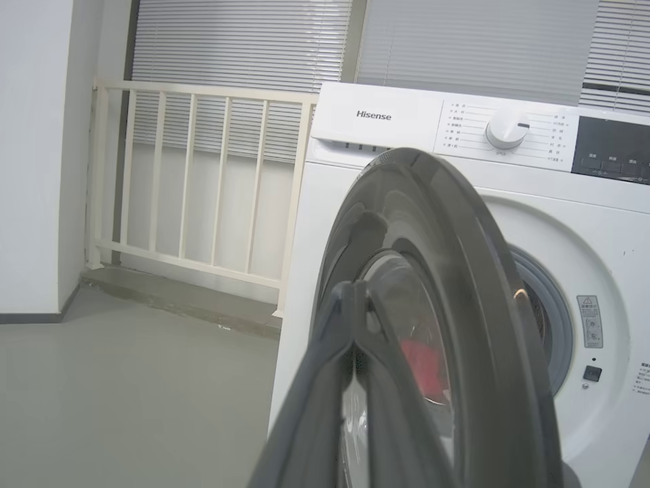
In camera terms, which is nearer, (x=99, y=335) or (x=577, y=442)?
(x=577, y=442)

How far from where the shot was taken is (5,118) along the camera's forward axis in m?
1.29

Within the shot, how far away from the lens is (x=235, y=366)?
4.023 feet

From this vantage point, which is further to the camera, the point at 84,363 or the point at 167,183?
the point at 167,183

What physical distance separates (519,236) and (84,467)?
1016 millimetres

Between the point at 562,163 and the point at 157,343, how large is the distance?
1.43 metres

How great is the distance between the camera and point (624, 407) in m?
0.42

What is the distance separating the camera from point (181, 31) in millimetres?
1585

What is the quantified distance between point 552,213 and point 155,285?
1.74 m

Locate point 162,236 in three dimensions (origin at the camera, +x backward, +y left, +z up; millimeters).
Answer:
(-1664, 785, 29)

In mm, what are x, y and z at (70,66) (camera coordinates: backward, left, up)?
(-1375, 1003, 701)

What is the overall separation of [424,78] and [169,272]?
151.2 centimetres

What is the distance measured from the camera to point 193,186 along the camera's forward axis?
1574mm

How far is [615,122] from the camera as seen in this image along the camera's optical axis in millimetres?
412

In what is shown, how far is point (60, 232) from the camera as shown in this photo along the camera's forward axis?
4.710 feet

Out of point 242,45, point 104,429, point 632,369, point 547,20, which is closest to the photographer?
point 632,369

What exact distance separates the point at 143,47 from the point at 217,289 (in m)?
1.22

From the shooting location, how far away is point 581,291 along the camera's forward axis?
1.461 ft

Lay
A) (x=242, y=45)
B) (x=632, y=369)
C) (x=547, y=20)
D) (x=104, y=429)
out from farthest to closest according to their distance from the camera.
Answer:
(x=242, y=45) → (x=547, y=20) → (x=104, y=429) → (x=632, y=369)

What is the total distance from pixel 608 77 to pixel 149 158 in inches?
74.78

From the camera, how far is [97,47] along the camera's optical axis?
160.6 centimetres

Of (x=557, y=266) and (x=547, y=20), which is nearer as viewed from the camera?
(x=557, y=266)

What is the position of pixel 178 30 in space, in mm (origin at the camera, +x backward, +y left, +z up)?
(-1589, 670, 980)
